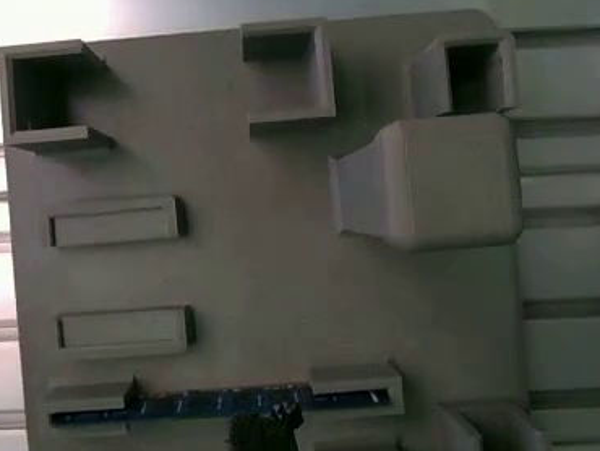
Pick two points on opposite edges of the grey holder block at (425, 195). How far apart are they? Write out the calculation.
Actual size ≈ 2.8 cm
Edge pixels: (420, 120), (430, 248)
Apparent size = √((430 - 420)² + (248 - 120)²) = 128 px
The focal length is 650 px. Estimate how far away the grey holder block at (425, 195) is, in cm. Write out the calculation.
Depth = focal length × actual size / apparent size = 650 × 2.8 / 128 = 14.2 cm
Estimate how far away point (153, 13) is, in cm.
28.8
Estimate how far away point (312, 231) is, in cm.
27.7
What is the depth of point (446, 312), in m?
0.276
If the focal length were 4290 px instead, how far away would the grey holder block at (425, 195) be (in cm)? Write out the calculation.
Depth = focal length × actual size / apparent size = 4290 × 2.8 / 128 = 93.8 cm
